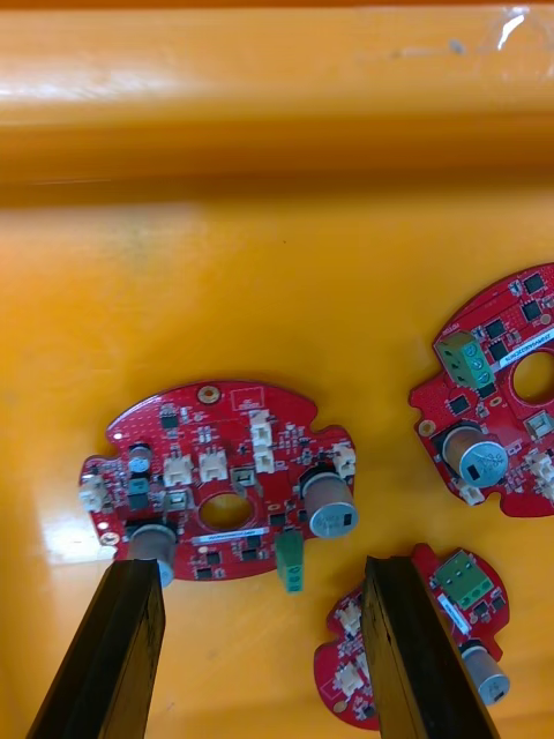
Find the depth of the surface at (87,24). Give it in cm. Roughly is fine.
around 6 centimeters
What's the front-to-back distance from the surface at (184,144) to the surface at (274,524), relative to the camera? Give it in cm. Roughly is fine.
around 8 centimeters
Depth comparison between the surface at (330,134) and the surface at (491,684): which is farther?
the surface at (491,684)
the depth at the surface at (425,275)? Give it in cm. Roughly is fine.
around 15 centimeters
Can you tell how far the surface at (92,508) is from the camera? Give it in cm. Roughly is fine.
around 14 centimeters
